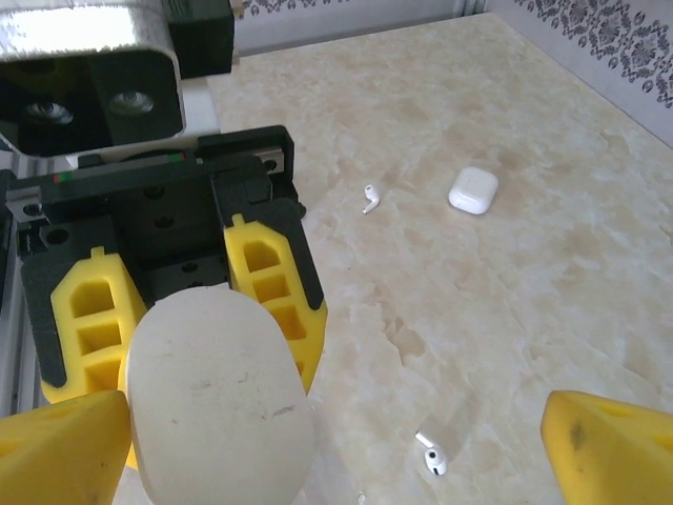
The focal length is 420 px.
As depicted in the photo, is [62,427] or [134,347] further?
[134,347]

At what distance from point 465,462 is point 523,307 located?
150 millimetres

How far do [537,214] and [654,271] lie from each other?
120mm

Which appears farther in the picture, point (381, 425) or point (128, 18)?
point (381, 425)

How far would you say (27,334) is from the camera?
0.362 m

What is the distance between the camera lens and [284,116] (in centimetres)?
54.7

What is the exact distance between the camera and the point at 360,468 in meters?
0.297

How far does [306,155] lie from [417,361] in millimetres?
281

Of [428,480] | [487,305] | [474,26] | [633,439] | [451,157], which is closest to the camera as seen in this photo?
[633,439]

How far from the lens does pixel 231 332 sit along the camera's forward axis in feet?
0.330

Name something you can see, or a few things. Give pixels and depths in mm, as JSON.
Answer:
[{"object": "earbuds", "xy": [370, 198], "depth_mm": 445}]

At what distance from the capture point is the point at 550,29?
2.067 feet

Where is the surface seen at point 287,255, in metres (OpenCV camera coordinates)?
(-0.016, -0.001, 0.133)

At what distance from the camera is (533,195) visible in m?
0.462

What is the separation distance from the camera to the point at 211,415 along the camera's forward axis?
0.091 metres

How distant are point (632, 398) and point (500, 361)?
0.105 meters

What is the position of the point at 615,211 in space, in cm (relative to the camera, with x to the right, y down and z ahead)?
(30.4, -4.9, 44.7)

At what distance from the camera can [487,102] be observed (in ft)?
1.858
